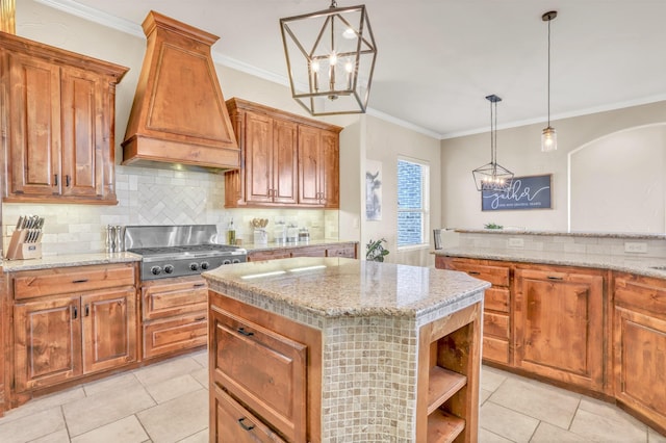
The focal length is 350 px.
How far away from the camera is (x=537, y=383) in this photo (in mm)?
2682

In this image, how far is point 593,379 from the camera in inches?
95.6

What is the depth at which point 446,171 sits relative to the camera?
724 centimetres

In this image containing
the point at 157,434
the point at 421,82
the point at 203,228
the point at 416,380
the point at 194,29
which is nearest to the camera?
the point at 416,380

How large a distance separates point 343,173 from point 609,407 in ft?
11.8

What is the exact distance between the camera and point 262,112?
13.0 ft

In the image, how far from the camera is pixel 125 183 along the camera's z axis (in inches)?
129

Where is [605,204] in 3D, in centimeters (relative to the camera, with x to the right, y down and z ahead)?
(444, -28, 566)

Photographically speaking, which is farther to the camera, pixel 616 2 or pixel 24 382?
pixel 616 2

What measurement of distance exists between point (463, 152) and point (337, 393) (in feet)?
22.0

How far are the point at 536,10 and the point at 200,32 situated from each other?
299 centimetres

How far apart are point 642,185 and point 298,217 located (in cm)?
537

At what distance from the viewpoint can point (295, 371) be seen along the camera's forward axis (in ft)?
4.08

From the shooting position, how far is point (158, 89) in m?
3.03

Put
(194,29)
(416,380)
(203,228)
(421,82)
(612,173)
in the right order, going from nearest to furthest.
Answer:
(416,380)
(194,29)
(203,228)
(421,82)
(612,173)

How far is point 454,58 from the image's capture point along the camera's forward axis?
3.90 metres

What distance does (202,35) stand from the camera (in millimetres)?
3271

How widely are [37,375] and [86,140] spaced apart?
5.85 ft

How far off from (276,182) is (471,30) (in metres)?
2.55

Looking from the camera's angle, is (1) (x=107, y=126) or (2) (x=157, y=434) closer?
(2) (x=157, y=434)

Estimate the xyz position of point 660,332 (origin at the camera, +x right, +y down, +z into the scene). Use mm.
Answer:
(1918, 649, 2033)

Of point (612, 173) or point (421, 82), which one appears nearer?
point (421, 82)

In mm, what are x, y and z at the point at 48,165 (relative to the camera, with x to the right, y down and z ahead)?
(-2184, -427, 2662)
